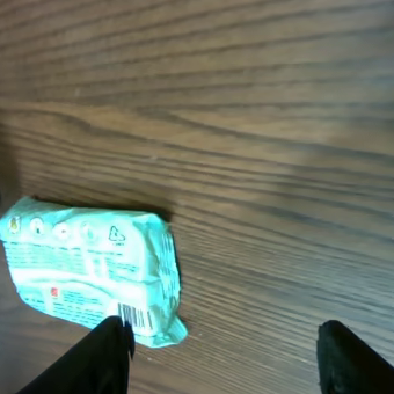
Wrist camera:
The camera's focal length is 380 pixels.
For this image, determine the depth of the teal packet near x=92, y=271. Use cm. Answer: 21.9 centimetres.
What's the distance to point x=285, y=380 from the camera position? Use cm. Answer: 18.9 centimetres.
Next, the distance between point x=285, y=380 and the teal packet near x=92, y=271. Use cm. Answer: 12.1 centimetres.
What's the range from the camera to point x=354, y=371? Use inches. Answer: 2.6 inches.
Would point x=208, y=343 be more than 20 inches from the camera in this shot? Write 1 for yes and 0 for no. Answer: 0
